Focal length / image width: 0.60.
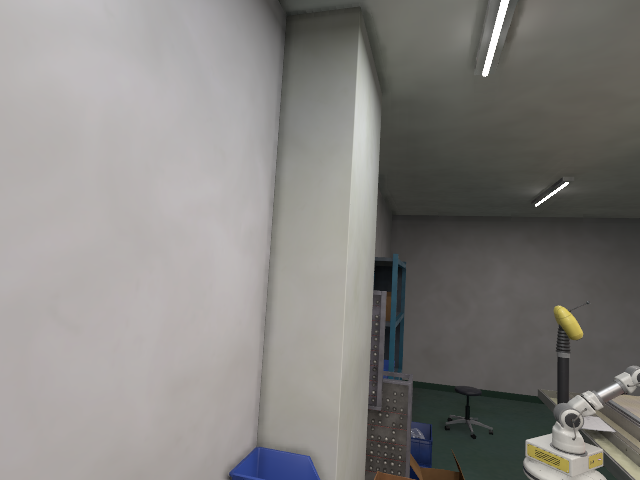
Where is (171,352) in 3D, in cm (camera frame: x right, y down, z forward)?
(-38.0, 28.8, 100.4)

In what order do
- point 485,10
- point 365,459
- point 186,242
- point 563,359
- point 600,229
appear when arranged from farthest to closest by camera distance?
point 600,229
point 365,459
point 563,359
point 485,10
point 186,242

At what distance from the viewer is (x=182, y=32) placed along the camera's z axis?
1.006m

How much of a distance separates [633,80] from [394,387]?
210.6 centimetres

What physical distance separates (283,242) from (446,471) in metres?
2.560

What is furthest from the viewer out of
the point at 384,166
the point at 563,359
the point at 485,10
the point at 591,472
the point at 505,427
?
the point at 505,427

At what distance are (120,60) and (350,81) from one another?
0.981 metres

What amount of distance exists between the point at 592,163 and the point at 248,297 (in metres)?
3.410

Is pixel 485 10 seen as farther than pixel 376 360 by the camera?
No

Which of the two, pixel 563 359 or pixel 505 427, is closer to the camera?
pixel 563 359

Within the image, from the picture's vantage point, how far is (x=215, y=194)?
1.185 m

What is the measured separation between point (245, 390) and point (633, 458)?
2.431 meters

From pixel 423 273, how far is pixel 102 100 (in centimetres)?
611.7

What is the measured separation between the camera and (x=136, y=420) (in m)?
0.889

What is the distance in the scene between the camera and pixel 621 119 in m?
2.517

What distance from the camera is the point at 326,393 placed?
148.0 centimetres

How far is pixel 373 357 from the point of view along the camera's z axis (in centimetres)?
234.0

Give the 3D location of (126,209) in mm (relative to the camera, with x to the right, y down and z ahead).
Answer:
(-415, -65, 840)

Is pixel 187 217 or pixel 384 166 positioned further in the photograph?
pixel 384 166

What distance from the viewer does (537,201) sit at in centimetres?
483.4

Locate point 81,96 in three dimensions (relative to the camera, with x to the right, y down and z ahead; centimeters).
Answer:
(-44.1, -26.5, 72.4)

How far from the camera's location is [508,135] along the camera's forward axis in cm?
289.1

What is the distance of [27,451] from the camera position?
2.120 feet
